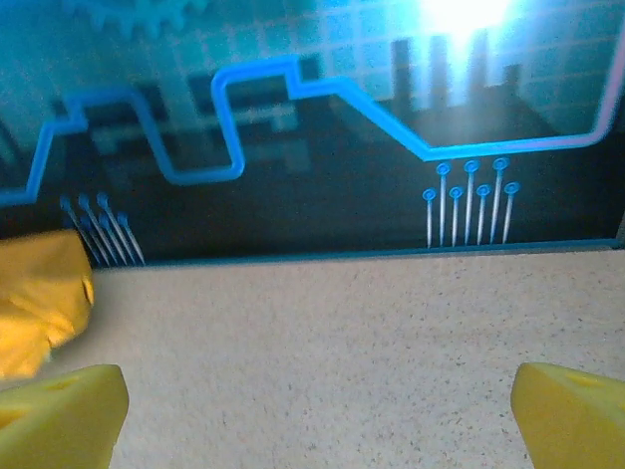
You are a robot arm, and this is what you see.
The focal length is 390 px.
The distance from the camera to the t-shirt at x=32, y=296 is 49 cm.
From where the picture was taken, pixel x=106, y=135 is about 57 cm away.
The z-distance from the camera to pixel x=463, y=211 is 57 cm.
